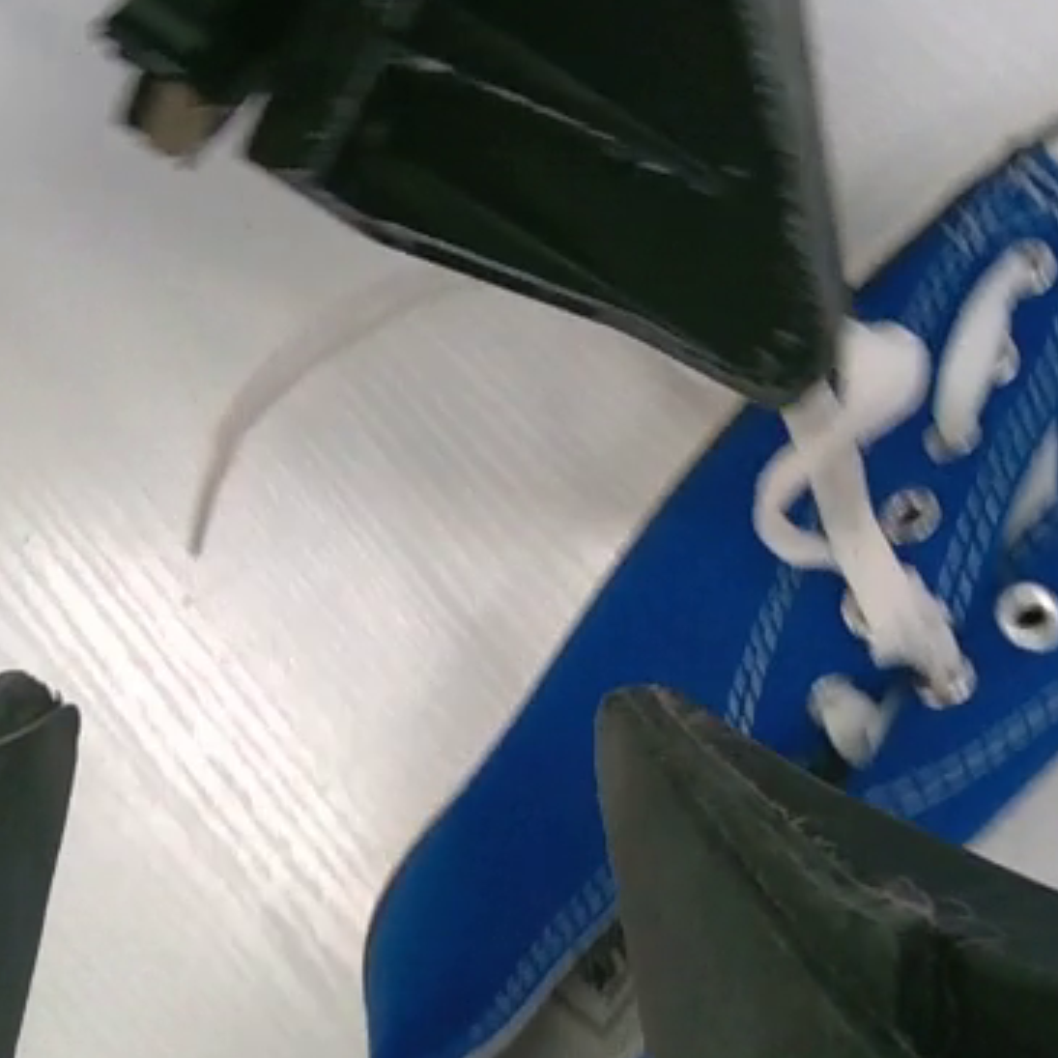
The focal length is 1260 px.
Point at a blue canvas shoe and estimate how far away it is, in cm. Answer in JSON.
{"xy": [943, 543], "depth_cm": 19.7}
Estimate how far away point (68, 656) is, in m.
0.282
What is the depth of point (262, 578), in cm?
27.5
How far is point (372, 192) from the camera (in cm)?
16.2
